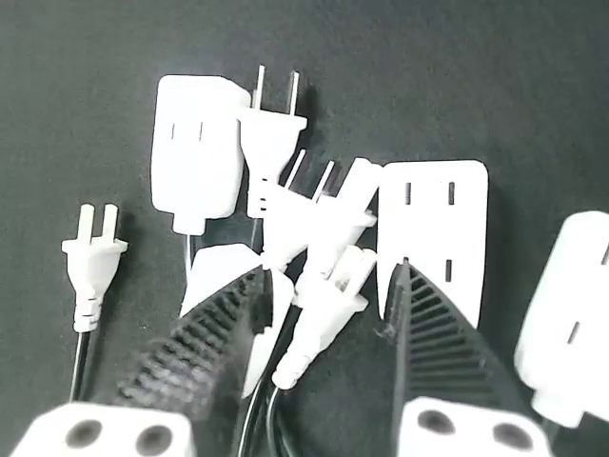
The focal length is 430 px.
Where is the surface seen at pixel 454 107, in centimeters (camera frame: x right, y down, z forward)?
(4.7, -3.5, 13.3)

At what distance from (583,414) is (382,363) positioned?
5.6 centimetres

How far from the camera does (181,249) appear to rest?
167mm

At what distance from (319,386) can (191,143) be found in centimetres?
9.3

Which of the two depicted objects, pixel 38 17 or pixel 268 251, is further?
pixel 38 17

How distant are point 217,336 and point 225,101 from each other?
8.2 centimetres

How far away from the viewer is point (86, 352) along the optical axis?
0.180 metres

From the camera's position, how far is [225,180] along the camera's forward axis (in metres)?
0.152

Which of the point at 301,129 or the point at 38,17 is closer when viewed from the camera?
the point at 301,129

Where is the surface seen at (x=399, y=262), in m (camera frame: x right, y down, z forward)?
(0.029, 0.011, 0.123)

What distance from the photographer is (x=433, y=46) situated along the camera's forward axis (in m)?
0.135

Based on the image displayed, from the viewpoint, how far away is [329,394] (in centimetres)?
14.4

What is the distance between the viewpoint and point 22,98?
20.3 cm

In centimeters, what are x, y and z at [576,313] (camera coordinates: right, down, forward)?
(6.8, 2.3, 10.7)

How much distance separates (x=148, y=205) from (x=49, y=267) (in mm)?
60

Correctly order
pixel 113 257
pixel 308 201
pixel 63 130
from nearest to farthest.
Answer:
1. pixel 308 201
2. pixel 113 257
3. pixel 63 130

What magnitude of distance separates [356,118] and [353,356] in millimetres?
79

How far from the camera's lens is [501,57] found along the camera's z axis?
0.128 metres

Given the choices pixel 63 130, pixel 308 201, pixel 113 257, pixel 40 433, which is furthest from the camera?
pixel 63 130

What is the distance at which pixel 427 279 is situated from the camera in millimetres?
112

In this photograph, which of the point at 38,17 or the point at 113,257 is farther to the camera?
the point at 38,17

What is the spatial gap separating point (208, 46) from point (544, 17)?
0.113 metres

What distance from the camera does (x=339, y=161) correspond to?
0.477 ft
